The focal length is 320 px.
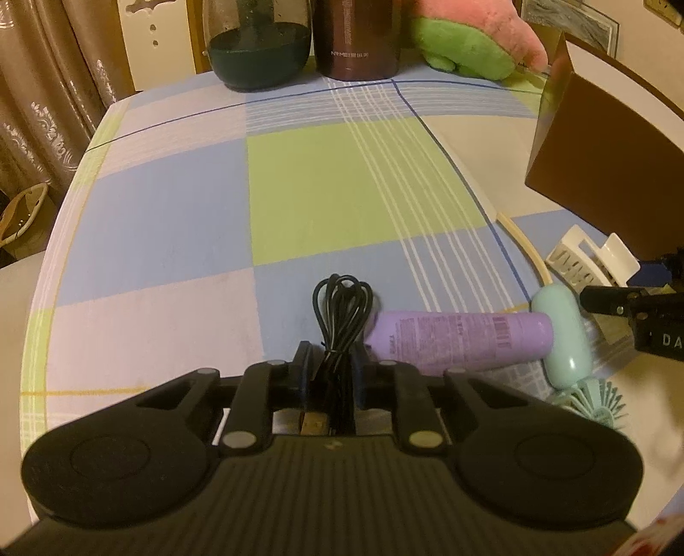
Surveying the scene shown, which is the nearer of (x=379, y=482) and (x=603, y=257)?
(x=379, y=482)

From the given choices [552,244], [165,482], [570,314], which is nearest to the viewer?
[165,482]

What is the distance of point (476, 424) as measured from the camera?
0.062m

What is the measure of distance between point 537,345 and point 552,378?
0.095ft

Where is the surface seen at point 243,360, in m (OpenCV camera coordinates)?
(-0.050, 0.050, 0.170)

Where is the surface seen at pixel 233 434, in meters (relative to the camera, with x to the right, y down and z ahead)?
(-0.022, 0.036, 0.062)

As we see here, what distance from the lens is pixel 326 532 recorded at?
3.8 centimetres

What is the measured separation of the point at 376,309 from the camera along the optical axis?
187 mm

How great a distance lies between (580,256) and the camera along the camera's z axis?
16.6 cm

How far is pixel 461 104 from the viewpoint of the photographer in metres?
0.310

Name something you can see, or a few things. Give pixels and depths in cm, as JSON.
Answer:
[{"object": "checked tablecloth", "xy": [299, 193], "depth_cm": 23.6}]

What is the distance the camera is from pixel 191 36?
589 millimetres

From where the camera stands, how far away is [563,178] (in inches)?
8.23

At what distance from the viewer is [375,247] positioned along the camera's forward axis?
0.210 m

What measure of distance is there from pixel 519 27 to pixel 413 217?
0.330 meters

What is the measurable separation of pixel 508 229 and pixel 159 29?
3.132 ft

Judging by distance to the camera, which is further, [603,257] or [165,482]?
[603,257]

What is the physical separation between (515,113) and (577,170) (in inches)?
6.37
